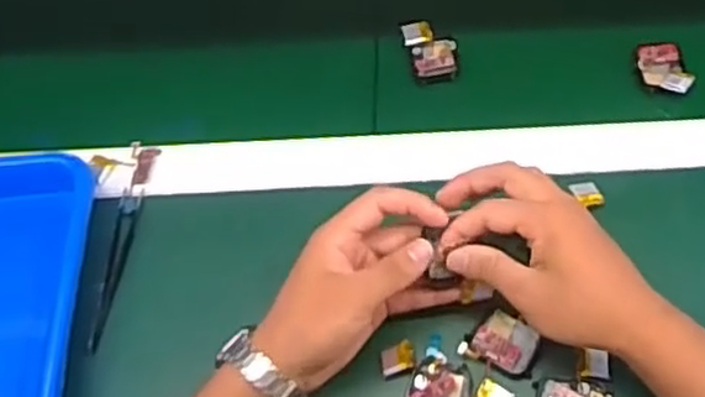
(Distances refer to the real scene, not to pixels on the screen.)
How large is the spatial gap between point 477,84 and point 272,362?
0.863ft

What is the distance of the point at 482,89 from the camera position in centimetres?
61.4

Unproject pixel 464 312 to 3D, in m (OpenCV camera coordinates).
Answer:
(0.074, 0.074, 0.532)

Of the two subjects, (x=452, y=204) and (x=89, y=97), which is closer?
(x=452, y=204)

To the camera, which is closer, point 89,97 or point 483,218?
point 483,218

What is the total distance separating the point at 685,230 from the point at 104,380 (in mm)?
400

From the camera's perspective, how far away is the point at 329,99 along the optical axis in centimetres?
64.0

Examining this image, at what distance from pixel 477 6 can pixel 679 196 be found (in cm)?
33.5

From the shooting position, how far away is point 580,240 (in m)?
0.449

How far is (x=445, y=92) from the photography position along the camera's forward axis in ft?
2.026

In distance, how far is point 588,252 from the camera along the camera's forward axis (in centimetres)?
44.4

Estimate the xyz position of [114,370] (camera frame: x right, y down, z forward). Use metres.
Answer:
(-0.150, 0.110, 0.573)

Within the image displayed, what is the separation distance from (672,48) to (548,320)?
26.8cm

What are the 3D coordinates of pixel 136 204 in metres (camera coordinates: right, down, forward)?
(-0.147, 0.003, 0.611)

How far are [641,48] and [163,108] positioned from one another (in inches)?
14.50

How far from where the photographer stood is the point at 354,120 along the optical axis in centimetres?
62.9

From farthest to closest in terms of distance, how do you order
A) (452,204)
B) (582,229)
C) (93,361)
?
(93,361) > (452,204) > (582,229)

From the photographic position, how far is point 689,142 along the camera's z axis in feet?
1.875

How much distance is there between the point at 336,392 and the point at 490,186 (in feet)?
0.523

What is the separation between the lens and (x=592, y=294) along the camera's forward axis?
1.439ft

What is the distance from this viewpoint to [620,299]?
1.429ft

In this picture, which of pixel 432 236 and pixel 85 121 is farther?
pixel 85 121

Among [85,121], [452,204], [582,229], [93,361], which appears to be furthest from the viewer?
[85,121]
